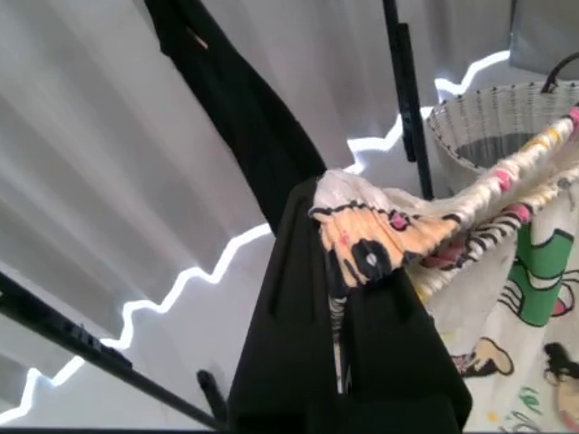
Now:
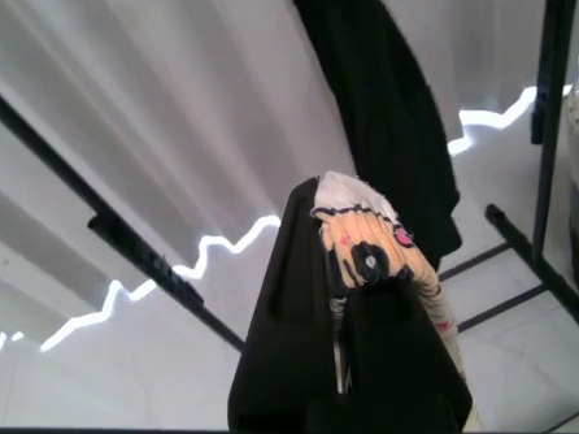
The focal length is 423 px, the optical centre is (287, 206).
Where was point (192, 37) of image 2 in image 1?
[85, 105]
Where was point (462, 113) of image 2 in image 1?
[350, 142]
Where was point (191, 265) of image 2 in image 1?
[116, 336]
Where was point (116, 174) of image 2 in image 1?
[20, 253]
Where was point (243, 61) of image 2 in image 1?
[140, 122]
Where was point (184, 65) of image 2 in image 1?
[81, 133]
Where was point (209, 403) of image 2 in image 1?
out of view
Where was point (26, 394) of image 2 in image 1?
out of view
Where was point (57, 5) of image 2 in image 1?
out of view
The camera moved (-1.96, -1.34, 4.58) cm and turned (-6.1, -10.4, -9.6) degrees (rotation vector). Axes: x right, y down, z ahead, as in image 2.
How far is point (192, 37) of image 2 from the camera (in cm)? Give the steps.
Same point in image 1: (85, 105)
Lens distortion: small
Corrected for the turn = (85, 105) rotated by (6.1, 10.4, 9.6) degrees = (189, 39)
Parallax in x = 189 - 192 = -3 px, too small to triangulate
Estimated depth: about 92.1 cm
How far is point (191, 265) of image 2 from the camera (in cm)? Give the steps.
Same point in image 1: (116, 336)
Lens distortion: small
Corrected for the turn = (116, 336) rotated by (6.1, 10.4, 9.6) degrees = (189, 261)
Parallax in y = 261 - 265 = -4 px, too small to triangulate
Estimated depth: about 136.8 cm
